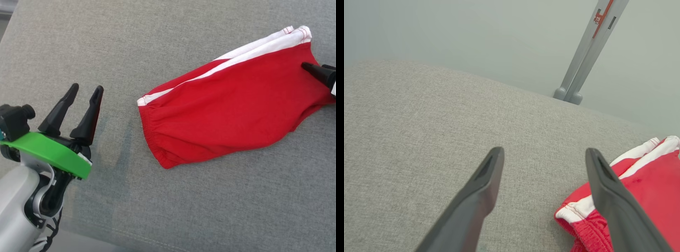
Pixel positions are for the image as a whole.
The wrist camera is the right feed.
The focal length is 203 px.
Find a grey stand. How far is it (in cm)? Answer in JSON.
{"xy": [588, 50], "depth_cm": 63.9}
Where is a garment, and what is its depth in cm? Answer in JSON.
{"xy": [671, 204], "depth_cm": 26.4}
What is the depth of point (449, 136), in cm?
25.1
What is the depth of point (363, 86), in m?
0.275
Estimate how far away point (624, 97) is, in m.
0.759
